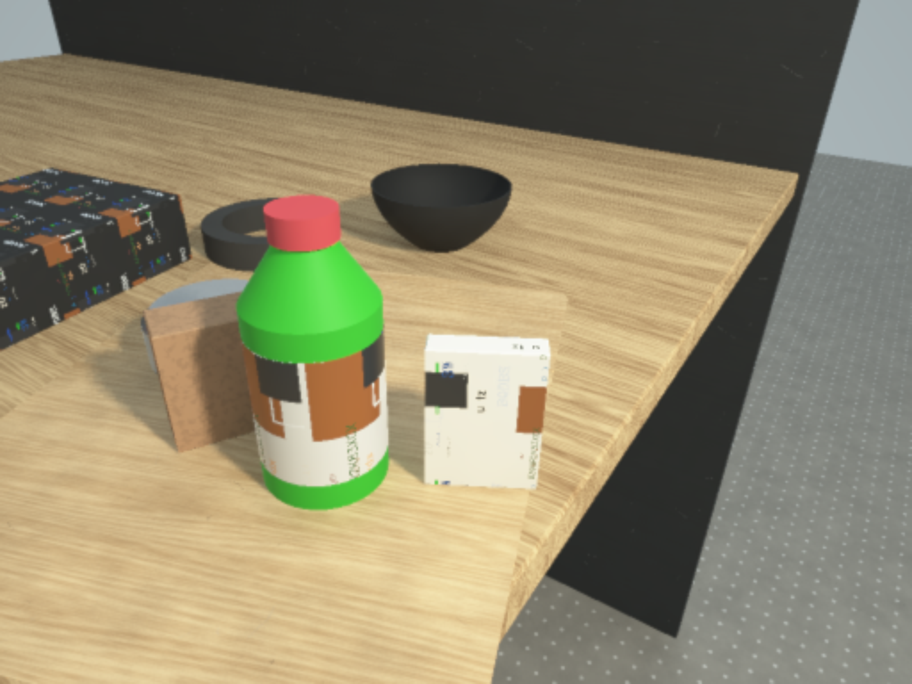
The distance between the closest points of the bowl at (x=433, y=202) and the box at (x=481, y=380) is 0.238 m.
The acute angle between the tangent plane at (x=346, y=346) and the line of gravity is 0 degrees.
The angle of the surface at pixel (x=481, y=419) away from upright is 0 degrees.
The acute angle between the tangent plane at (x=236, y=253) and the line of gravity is 0 degrees.
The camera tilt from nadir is 59 degrees.
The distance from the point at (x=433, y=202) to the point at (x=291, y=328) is 0.383 m.
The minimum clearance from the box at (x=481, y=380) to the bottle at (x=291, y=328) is 0.019 m.
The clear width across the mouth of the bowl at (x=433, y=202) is 0.116 m.
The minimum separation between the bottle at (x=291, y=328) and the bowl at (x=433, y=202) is 0.213 m.
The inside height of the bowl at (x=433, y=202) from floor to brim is 0.048 m.
